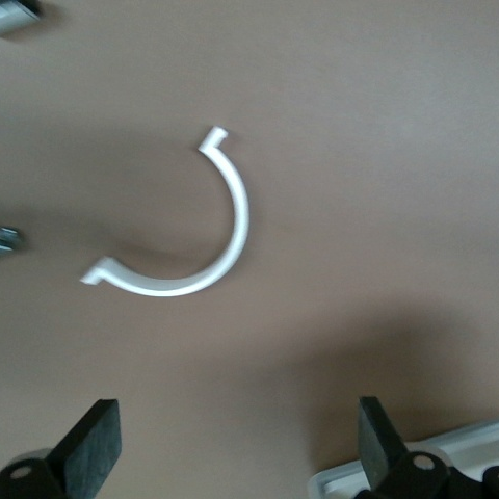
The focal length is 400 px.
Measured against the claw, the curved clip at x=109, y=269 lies left.
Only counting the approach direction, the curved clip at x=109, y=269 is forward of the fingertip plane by 8.8 in.
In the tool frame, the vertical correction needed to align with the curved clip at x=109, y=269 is 1.1 in up.
